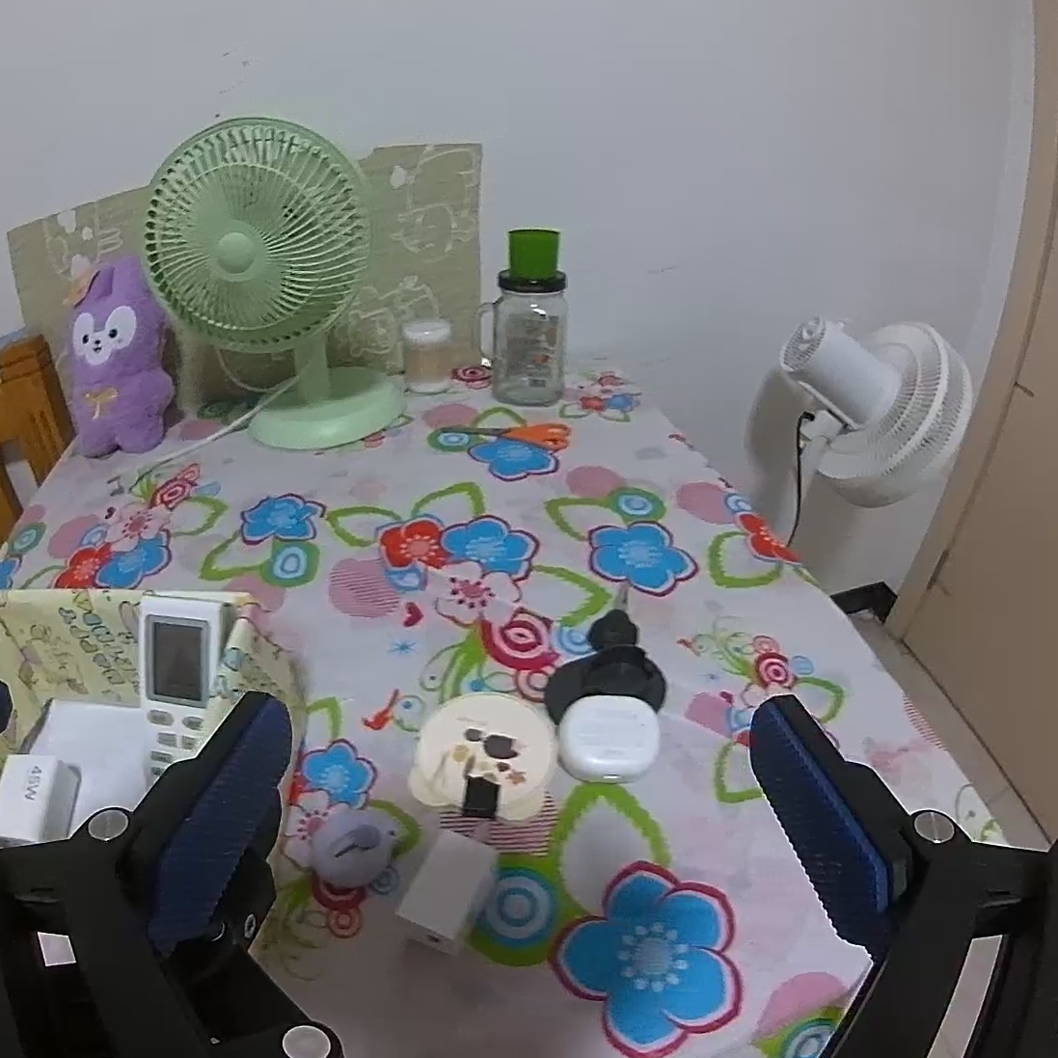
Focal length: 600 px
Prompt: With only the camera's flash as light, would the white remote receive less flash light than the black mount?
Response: no

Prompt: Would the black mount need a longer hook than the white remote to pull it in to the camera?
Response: yes

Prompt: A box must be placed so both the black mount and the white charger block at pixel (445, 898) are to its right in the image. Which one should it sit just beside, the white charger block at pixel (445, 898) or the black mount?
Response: the white charger block

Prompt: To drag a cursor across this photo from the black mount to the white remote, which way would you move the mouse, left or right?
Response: left

